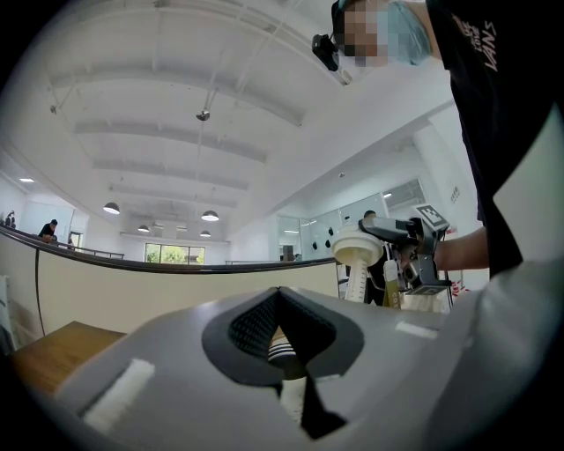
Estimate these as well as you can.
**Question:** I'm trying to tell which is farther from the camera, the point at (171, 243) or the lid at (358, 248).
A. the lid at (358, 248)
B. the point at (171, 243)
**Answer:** B. the point at (171, 243)

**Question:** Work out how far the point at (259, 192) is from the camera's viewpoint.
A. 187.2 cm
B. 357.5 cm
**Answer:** B. 357.5 cm

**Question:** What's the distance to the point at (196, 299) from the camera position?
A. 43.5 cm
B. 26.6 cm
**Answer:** A. 43.5 cm

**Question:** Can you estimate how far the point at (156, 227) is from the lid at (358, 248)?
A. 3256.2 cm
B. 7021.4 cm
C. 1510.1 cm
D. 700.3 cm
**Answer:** D. 700.3 cm

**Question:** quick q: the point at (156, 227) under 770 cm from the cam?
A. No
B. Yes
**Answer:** B. Yes

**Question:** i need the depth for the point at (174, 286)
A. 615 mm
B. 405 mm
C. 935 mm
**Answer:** B. 405 mm

